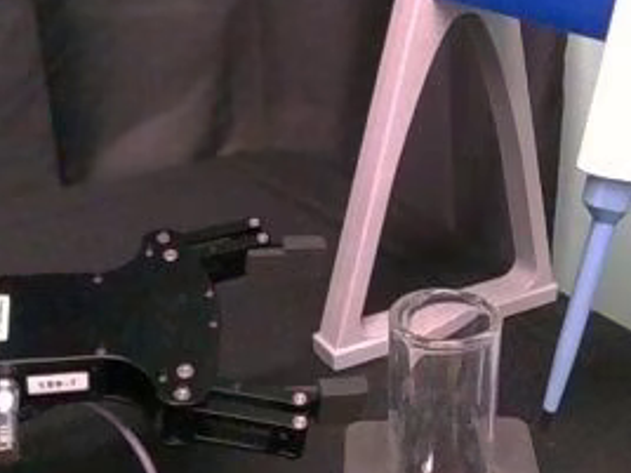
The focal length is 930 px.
At what distance from the camera does the spot at pixel <304, 410> appear? Reply in plain English.
Answer: I'd say 35.7 cm.
Where along the depth axis is the spot at pixel <457, 142>, counting from the camera? Reply in plain English.
Answer: 98.3 cm from the camera.
depth check: the spot at pixel <241, 128> beyond the spot at pixel <175, 292>?
Answer: yep
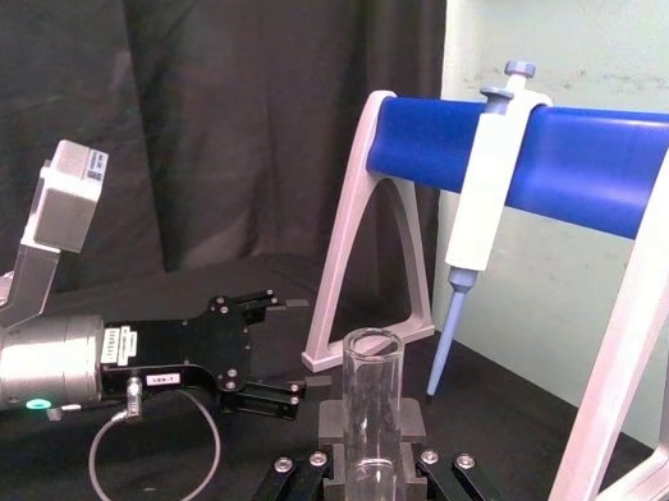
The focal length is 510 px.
At what distance from the camera does the tube at <372, 393> appear? Reply in plain English.
Answer: I'd say 13.6 cm.
Where along the depth axis is the spot at pixel <380, 120>, counting from the camera? Reply in plain English.
Answer: 47.3 cm from the camera.
depth check: the spot at pixel <354, 386> beyond the spot at pixel <645, 430>?
Answer: nope
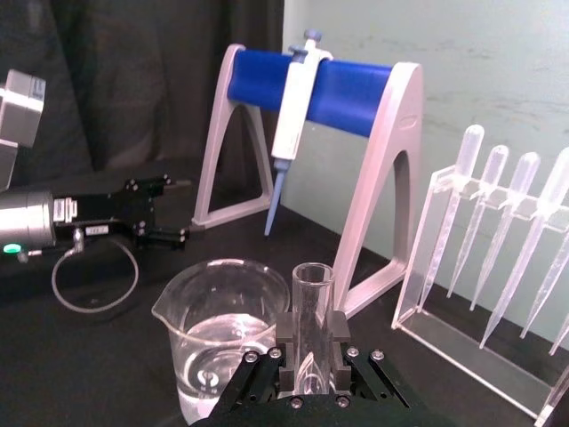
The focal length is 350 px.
At what distance from the camera does the spot at pixel <472, 329> appear? Reply in plain English.
Answer: I'd say 40.6 cm.
Where along the depth axis is the spot at pixel <178, 254>, counting from the camera? Reply in plain English.
Answer: 50.7 cm from the camera.
depth check: the spot at pixel <94, 94> beyond the spot at pixel <394, 267>?
Answer: yep
